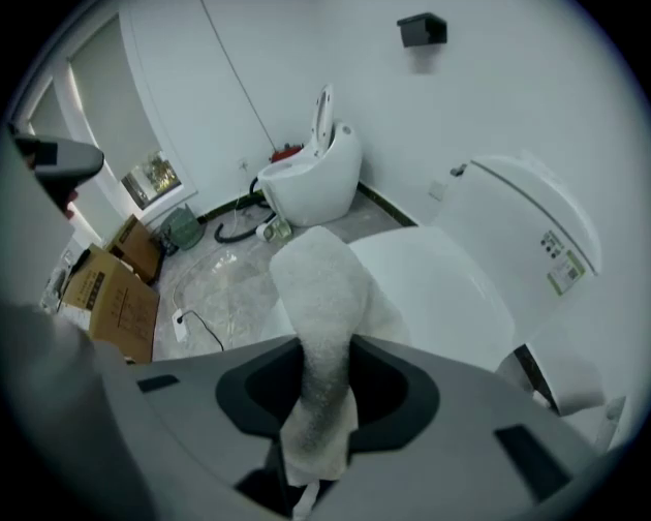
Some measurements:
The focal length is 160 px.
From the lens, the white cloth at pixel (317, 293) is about 10 centimeters away.
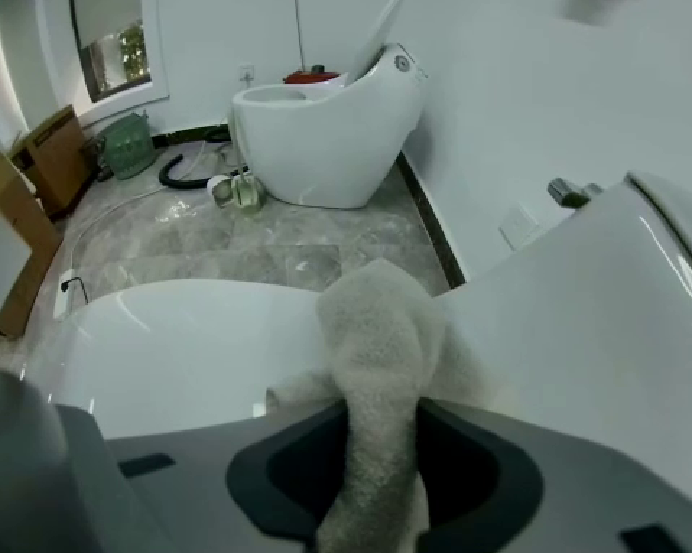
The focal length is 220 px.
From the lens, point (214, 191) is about 81 centimeters away.
